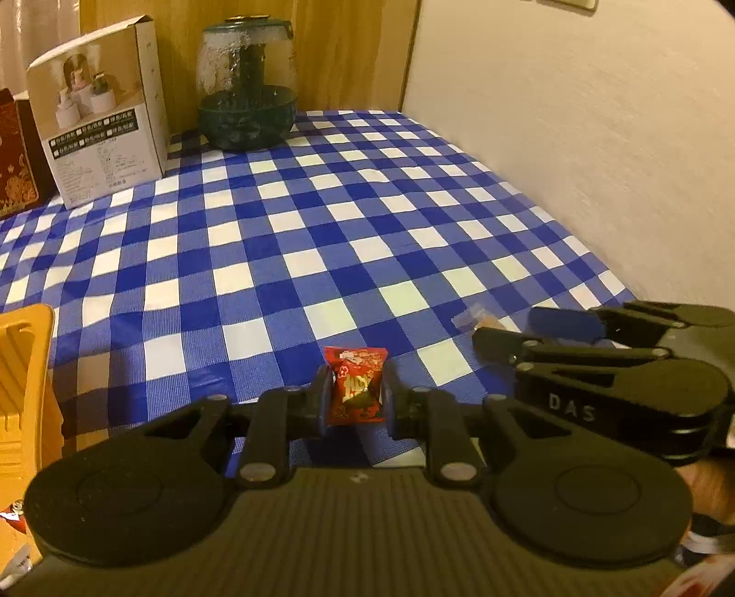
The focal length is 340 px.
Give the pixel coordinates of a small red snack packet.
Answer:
(355,387)

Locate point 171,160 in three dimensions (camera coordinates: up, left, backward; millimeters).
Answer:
(158, 226, -350)

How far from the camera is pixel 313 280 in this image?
0.786 feet

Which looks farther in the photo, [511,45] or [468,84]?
[468,84]

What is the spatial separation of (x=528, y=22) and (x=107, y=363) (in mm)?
520

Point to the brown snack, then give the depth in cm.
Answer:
(476, 317), 21.9 cm

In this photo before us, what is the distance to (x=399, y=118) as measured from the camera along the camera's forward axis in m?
0.510

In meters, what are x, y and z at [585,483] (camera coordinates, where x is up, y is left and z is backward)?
(-0.037, -0.044, -0.047)

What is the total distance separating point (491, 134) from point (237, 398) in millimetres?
423

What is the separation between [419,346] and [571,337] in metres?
0.095

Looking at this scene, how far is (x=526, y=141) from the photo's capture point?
1.146ft

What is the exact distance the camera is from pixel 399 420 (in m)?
0.096

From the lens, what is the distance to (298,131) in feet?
1.402

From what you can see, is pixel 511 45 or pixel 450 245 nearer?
pixel 450 245

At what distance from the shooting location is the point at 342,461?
155mm

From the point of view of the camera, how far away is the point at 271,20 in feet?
0.910

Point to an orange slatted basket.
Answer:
[25,381]

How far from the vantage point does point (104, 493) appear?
1.68 inches

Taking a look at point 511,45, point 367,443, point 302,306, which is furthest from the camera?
point 511,45

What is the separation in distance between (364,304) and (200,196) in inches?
7.87
